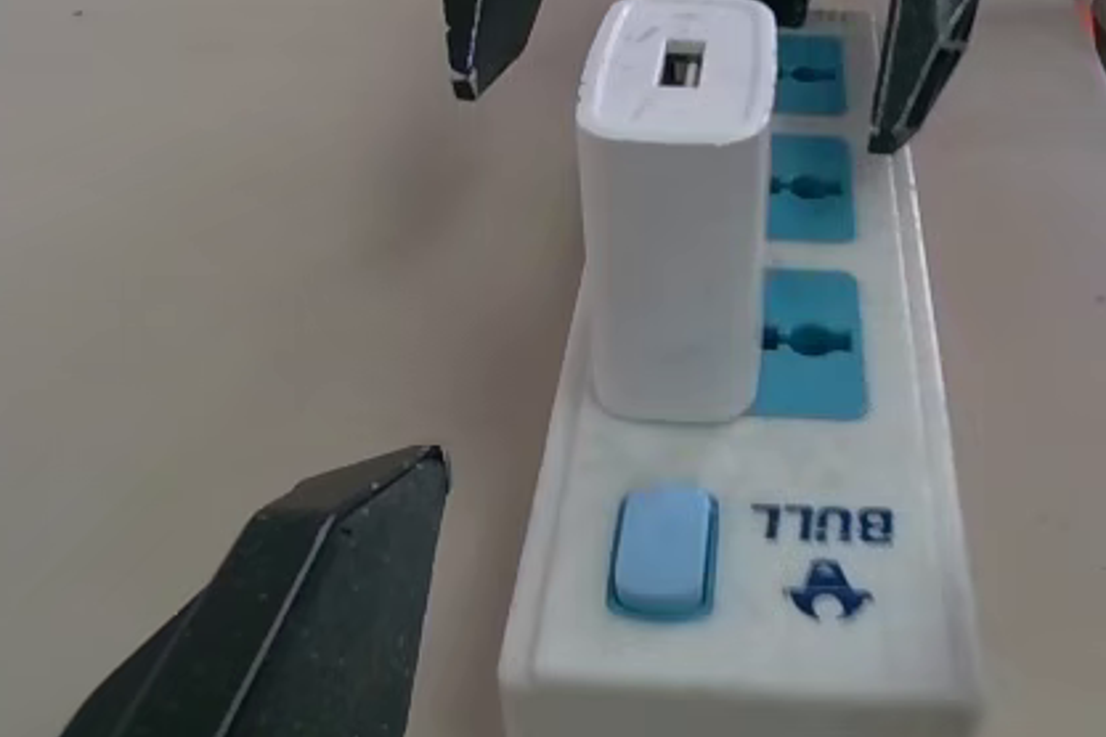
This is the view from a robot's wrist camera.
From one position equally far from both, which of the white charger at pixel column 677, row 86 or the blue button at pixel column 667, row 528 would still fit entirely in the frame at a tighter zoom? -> The blue button
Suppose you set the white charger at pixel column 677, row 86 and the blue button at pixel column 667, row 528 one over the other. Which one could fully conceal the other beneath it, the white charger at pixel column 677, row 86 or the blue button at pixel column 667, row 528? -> The white charger
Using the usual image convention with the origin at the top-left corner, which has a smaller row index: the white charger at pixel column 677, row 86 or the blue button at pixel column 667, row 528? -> The white charger
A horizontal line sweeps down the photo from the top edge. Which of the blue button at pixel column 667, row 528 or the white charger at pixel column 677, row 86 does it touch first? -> The white charger
